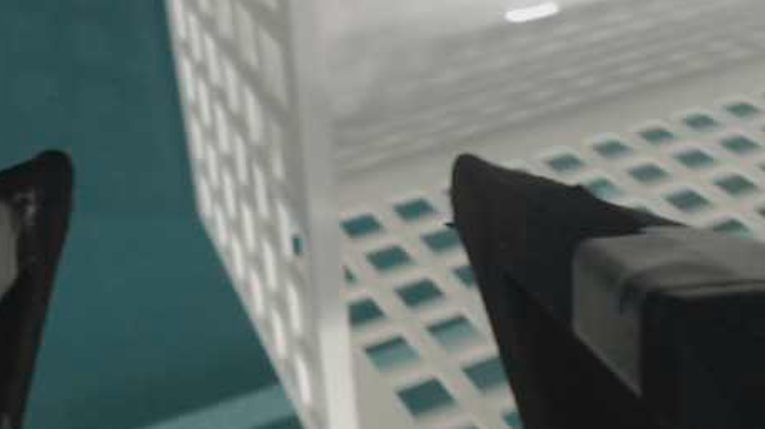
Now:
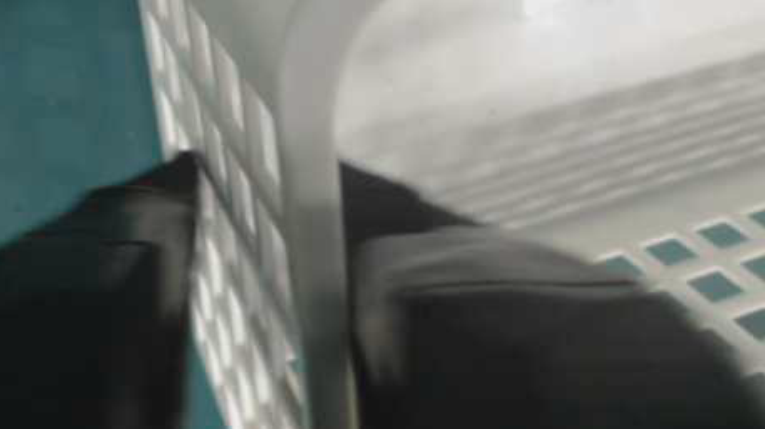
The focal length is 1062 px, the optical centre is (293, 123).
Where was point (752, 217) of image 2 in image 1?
[682, 120]
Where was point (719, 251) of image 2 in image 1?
[650, 145]
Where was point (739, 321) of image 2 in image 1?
[664, 196]
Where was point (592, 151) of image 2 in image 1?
[540, 62]
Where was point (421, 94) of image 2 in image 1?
[391, 6]
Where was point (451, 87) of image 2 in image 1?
[416, 1]
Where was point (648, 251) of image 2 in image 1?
[590, 146]
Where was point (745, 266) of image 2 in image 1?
[672, 156]
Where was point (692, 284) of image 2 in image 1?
[626, 170]
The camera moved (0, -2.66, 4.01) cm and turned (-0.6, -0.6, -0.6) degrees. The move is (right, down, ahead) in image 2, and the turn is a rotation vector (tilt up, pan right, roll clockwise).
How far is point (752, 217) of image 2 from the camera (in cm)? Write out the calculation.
Match in image 1: (682, 120)
Lens distortion: small
With the camera's turn undone = (682, 120) rotated by (0.6, 0.6, 0.6) degrees = (695, 113)
Parallax in y = 113 - 217 = -104 px
Pixels from centre = 113 - 123 = -10 px
Depth = (focal length * move down - pixels from centre * move ahead) / parallax = (1062 * (-2.66) - (-10) * 4.01) / (-104) = (-2824.92 - (-40.1)) / (-104) = -2784.82 / (-104) = 26.8 cm
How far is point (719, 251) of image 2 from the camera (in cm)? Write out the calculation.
Match in image 1: (650, 145)
Lens distortion: small
With the camera's turn undone = (650, 145) rotated by (0.6, 0.6, 0.6) degrees = (662, 138)
Parallax in y = 138 - 251 = -113 px
Pixels from centre = 138 - 123 = 15 px
Depth = (focal length * move down - pixels from centre * move ahead) / parallax = (1062 * (-2.66) - 15 * 4.01) / (-113) = (-2824.92 - 60.15) / (-113) = -2885.07 / (-113) = 25.5 cm
